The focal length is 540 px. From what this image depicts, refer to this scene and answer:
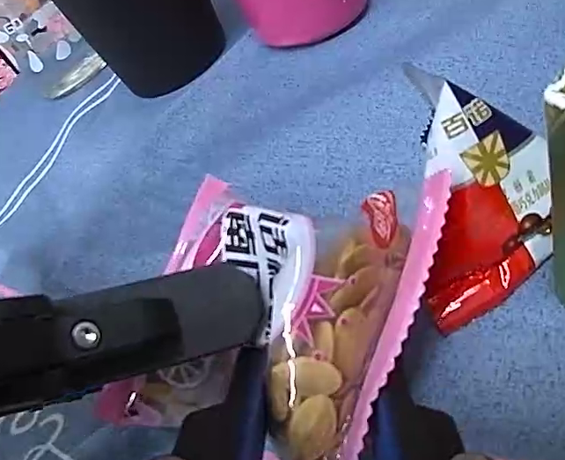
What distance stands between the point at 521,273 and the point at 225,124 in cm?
15.2

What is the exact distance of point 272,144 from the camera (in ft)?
0.721

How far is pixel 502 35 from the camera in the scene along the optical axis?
20.6 centimetres

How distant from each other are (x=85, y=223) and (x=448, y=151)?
174 millimetres

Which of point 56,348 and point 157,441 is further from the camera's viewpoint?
point 157,441

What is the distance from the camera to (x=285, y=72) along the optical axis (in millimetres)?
250

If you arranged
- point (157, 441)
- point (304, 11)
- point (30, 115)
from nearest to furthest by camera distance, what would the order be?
point (157, 441) < point (304, 11) < point (30, 115)

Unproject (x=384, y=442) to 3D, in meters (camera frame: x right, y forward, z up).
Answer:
(0.017, 0.088, -0.037)

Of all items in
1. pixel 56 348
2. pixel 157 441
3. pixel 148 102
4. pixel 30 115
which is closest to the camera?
pixel 56 348

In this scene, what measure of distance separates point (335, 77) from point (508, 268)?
0.130 meters

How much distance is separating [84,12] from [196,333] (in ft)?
0.684

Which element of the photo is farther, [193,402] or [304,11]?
[304,11]

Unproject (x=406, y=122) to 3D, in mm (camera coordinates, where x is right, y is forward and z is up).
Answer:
(46, 196, 40)

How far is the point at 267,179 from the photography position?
0.206 m

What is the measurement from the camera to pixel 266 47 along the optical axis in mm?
275

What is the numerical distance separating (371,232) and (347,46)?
0.158 m

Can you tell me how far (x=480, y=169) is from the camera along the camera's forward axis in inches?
4.90

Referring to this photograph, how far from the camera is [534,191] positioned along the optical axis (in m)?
0.126

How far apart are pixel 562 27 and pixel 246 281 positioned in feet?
0.583

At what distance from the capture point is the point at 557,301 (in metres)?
0.130

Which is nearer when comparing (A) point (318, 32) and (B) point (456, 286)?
(B) point (456, 286)

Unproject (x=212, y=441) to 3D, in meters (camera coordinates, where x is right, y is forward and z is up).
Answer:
(-0.013, 0.090, -0.037)

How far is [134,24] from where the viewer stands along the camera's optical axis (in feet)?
0.830
